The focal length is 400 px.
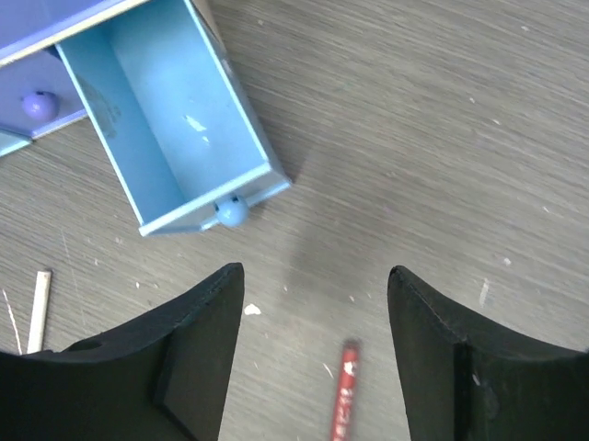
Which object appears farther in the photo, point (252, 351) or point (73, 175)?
point (73, 175)

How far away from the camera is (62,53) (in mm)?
211

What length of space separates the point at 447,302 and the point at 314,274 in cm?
16.6

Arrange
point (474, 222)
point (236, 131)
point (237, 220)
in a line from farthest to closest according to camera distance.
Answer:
point (236, 131), point (474, 222), point (237, 220)

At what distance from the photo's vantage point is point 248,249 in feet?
0.893

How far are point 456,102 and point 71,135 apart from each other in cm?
26.8

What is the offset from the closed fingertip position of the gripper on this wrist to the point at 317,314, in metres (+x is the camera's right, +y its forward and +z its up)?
(0.008, 0.115, -0.043)

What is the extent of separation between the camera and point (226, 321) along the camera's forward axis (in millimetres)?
124

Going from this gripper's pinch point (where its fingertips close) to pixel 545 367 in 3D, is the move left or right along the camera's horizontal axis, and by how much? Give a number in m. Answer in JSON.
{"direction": "right", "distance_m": 0.022}

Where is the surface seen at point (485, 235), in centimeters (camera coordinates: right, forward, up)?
(12.4, 25.0, -1.0)

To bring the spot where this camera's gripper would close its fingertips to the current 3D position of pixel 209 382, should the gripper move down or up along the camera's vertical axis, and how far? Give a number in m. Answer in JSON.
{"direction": "down", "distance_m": 0.023}

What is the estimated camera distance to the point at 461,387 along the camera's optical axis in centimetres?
7.0

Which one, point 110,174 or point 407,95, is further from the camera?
point 110,174

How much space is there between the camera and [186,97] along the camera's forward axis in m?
0.279

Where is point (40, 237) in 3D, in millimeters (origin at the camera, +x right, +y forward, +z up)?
(-181, 294, -12)

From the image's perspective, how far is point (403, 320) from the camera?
11.7 cm

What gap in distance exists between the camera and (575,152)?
0.243 metres

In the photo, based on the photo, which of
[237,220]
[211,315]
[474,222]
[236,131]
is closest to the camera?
[211,315]

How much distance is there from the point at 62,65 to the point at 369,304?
0.229 m

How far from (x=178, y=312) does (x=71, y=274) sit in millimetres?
232

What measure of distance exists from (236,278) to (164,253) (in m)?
0.156

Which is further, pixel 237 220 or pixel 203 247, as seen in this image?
pixel 203 247

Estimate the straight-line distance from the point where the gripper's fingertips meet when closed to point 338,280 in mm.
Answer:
117

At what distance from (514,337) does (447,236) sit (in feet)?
0.606

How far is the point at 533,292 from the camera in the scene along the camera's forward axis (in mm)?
244

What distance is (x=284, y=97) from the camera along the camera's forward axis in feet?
0.889

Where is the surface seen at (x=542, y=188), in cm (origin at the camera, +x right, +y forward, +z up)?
(16.0, 24.5, 2.1)
